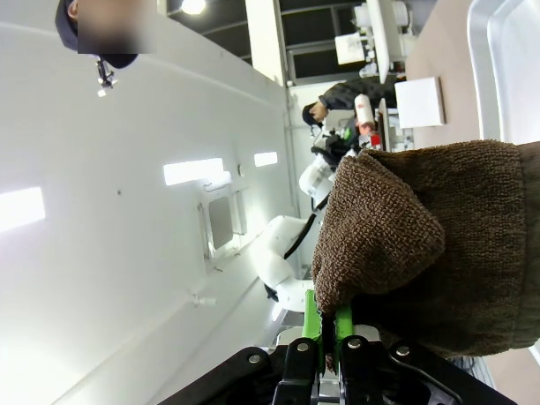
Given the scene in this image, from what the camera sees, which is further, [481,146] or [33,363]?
[33,363]

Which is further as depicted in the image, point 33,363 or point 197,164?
point 197,164

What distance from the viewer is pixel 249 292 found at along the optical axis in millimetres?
3828

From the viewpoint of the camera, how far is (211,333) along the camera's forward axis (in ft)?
9.63

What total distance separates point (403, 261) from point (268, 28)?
609.8 centimetres

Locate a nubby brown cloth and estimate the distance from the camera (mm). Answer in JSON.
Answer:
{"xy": [428, 247], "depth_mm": 106}

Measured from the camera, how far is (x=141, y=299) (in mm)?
2138

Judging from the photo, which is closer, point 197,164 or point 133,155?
point 133,155

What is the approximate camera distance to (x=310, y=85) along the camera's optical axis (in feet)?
18.02

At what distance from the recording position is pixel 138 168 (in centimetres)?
223.3

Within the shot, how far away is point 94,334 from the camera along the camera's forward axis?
1680 mm

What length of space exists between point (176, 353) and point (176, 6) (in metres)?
5.17

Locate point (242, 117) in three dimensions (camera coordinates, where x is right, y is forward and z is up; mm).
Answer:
(-361, 4107, 1111)

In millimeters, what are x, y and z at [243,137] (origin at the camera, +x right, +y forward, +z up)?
(-334, 4086, 844)

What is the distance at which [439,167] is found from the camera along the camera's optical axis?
0.399ft

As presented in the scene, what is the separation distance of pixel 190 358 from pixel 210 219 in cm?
136.2

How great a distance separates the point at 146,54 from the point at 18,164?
4.861ft

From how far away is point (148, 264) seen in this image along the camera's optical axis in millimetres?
2251
